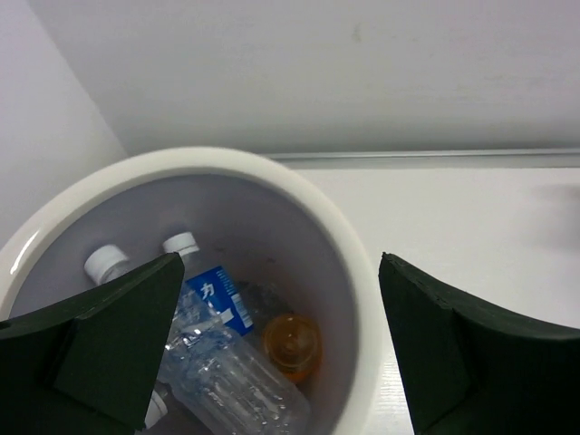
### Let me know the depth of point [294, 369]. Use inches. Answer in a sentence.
From where the picture was taken, point [294, 369] is about 13.7 inches away.

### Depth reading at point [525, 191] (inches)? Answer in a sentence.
Point [525, 191] appears at a camera distance of 23.2 inches.

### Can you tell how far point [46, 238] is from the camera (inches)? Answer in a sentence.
Point [46, 238] sits 9.3 inches from the camera.

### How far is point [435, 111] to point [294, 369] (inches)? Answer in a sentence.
The distance from point [435, 111] to point [294, 369] is 17.9 inches.

